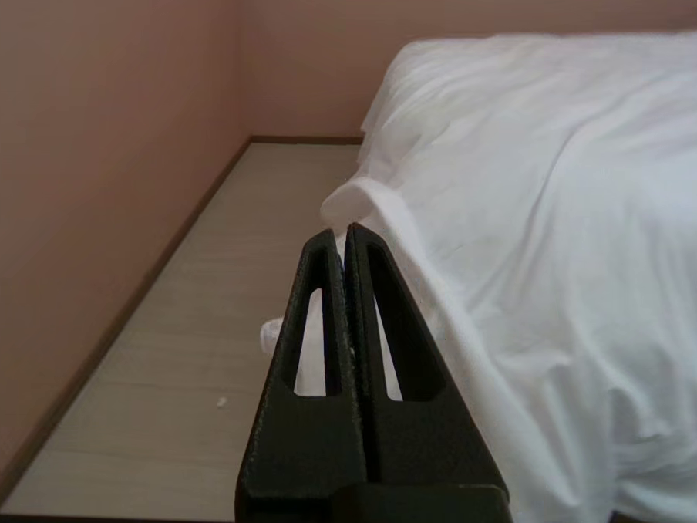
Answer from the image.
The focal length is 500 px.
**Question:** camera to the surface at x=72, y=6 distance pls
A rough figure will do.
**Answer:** 103 cm

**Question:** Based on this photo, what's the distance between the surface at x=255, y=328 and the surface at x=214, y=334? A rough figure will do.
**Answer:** 11 cm

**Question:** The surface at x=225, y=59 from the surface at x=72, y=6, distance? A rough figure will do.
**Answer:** 124 cm

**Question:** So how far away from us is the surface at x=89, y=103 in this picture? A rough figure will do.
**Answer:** 111 cm

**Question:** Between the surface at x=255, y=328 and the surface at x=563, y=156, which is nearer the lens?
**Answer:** the surface at x=563, y=156

